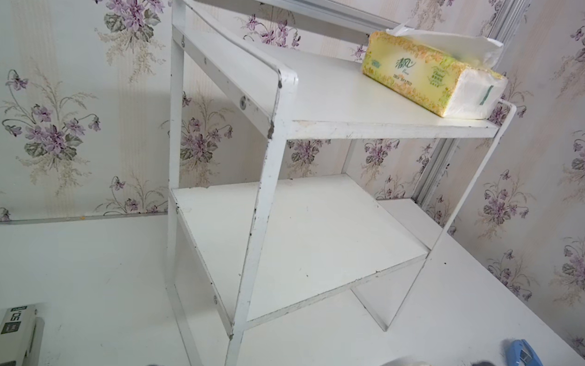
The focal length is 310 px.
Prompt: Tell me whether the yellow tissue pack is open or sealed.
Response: The yellow tissue pack is open, with a tissue sticking out of it.

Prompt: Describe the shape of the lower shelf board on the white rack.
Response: The lower shelf board is a flat rectangle.

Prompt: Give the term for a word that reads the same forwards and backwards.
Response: A word that reads the same in both directions is called a palindrome.

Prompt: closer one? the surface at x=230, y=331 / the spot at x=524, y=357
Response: The surface at x=230, y=331

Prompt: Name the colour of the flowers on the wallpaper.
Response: Purple

